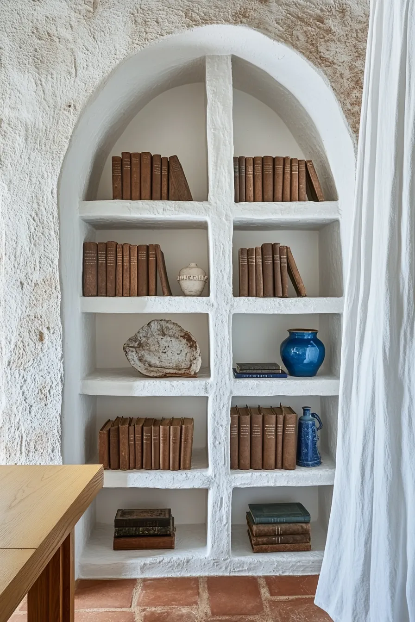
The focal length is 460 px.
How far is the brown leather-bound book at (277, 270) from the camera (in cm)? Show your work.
Endpoints: (275, 243), (278, 297)
Real size ≈ 27.6 cm
Apparent size = √((278 - 275)² + (297 - 243)²) = 54 px
Depth = focal length × real size / apparent size = 460 × 27.6 / 54 = 235.1 cm
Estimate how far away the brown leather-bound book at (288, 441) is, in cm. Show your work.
Endpoints: (289, 406), (290, 470)
Real size ≈ 31.5 cm
Apparent size = √((290 - 289)² + (470 - 406)²) = 64 px
Depth = focal length × real size / apparent size = 460 × 31.5 / 64 = 226.4 cm
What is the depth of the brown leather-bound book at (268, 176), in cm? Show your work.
Endpoints: (268, 156), (268, 201)
Real size ≈ 23.3 cm
Apparent size = 201 - 156 = 45 px
Depth = focal length × real size / apparent size = 460 × 23.3 / 45 = 238.2 cm
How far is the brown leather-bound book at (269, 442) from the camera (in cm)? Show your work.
Endpoints: (267, 407), (270, 470)
Real size ≈ 31.1 cm
Apparent size = √((270 - 267)² + (470 - 407)²) = 63 px
Depth = focal length × real size / apparent size = 460 × 31.1 / 63 = 227.1 cm
